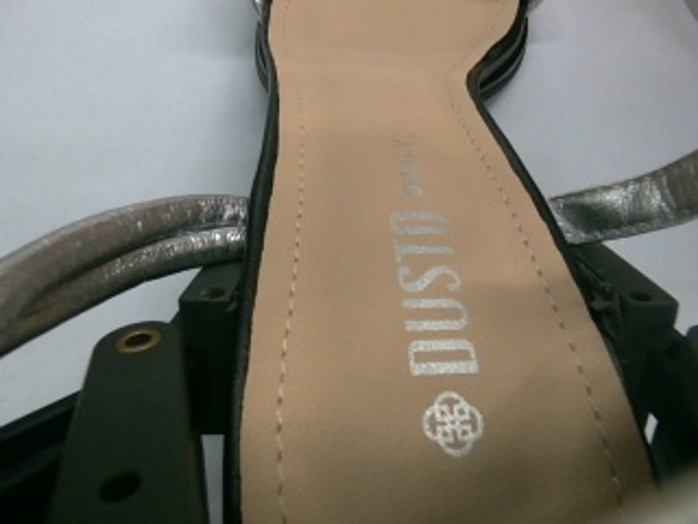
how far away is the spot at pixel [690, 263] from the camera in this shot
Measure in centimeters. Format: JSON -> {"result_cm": 12.5}
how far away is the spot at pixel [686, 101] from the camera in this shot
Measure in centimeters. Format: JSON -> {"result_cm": 15.1}
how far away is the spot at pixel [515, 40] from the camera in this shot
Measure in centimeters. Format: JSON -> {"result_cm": 14.2}
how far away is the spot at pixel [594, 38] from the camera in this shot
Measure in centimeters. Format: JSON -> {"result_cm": 16.4}
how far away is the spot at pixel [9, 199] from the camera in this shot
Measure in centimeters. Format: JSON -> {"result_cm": 13.0}
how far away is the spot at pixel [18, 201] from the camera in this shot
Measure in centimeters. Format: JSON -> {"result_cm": 13.0}
